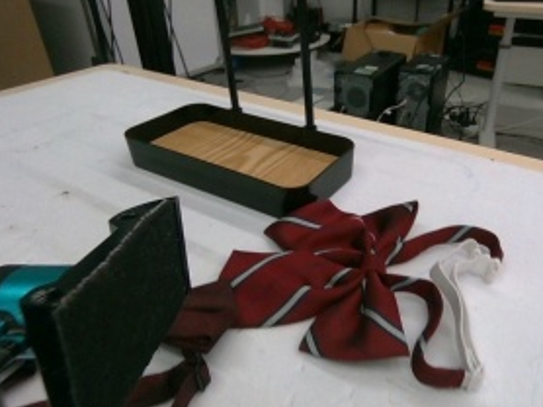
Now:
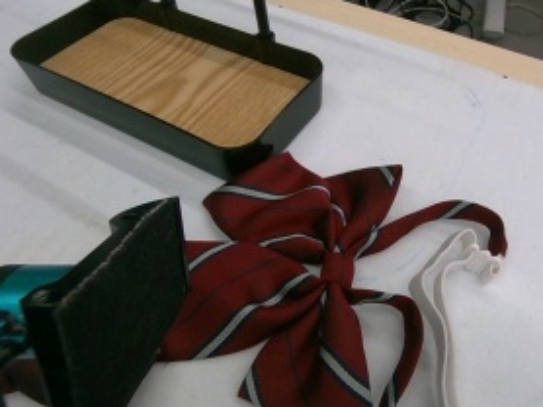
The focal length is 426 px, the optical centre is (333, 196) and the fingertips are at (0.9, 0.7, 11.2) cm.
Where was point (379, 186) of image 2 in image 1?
[401, 213]
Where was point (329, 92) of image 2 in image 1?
[357, 168]
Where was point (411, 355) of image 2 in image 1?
[434, 318]
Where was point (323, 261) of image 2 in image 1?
[362, 261]
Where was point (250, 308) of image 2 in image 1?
[307, 288]
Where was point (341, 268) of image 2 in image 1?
[377, 263]
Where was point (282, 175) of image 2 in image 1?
[325, 213]
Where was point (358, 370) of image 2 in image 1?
[394, 320]
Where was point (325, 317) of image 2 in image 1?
[366, 294]
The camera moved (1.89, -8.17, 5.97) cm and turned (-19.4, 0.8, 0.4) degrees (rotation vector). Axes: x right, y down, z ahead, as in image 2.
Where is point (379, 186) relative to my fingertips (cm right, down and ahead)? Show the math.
Match in image 1: (401, 213)
Lens distortion: small
Corrected for the turn = (401, 213) rotated by (19.4, -0.8, -0.4) degrees = (397, 64)
Parallax in y = 64 − 186 = -122 px
Pixels from centre = 64 − 196 = -132 px
Depth = (focal length × move down − pixels from centre × move ahead) ÷ parallax = (426 × (-8.17) − (-132) × 5.97) ÷ (-122) = (-3480.42 − (-788.04)) ÷ (-122) = -2692.38 ÷ (-122) = 22.1 cm
Right of the camera = (x − centre x) × depth ÷ focal length = (379 − 333) × 22.1 ÷ 426 = 2.4 cm
Down from the camera = (y − centre y) × depth ÷ focal length = (186 − 196) × 22.1 ÷ 426 = -0.5 cm
Offset = (right, down, depth) − fingertips = (2.4, -0.5, 22.1) − (0.9, 0.7, 11.2) = (1.5, -1.2, 10.9) cm
Between the fingers? no
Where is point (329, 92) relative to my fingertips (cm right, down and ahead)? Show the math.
Match in image 1: (357, 168)
Lens distortion: small
Corrected for the turn = (357, 168) rotated by (19.4, -0.8, -0.4) degrees = (352, 14)
Parallax in y = 14 − 92 = -78 px
Pixels from centre = 14 − 196 = -182 px
Depth = (focal length × move down − pixels from centre × move ahead) ÷ parallax = (426 × (-8.17) − (-182) × 5.97) ÷ (-78) = (-3480.42 − (-1086.54)) ÷ (-78) = -2393.88 ÷ (-78) = 30.7 cm
Right of the camera = (x − centre x) × depth ÷ focal length = (329 − 333) × 30.7 ÷ 426 = -0.3 cm
Down from the camera = (y − centre y) × depth ÷ focal length = (92 − 196) × 30.7 ÷ 426 = -7.5 cm
Offset = (right, down, depth) − fingertips = (-0.3, -7.5, 30.7) − (0.9, 0.7, 11.2) = (-1.2, -8.2, 19.5) cm
Between the fingers? no
